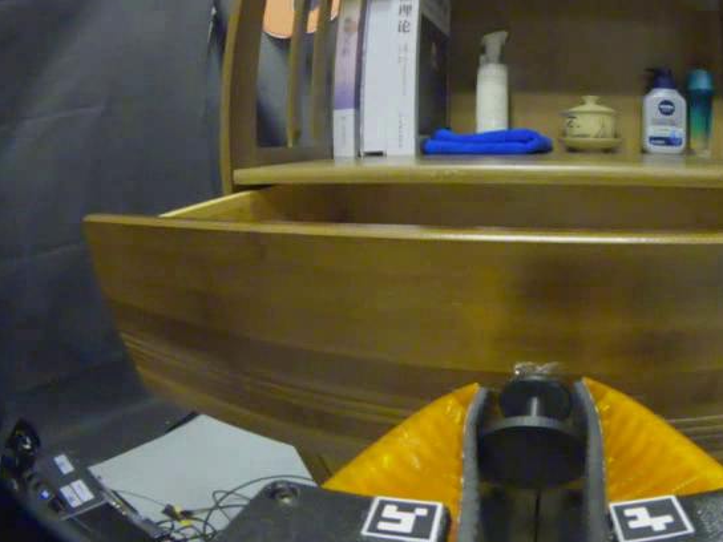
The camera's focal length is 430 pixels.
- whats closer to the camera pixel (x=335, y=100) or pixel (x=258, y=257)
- Going with pixel (x=258, y=257).
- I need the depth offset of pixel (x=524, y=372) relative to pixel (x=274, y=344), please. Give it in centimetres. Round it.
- About -5 centimetres.
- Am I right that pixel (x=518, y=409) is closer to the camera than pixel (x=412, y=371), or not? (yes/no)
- Yes
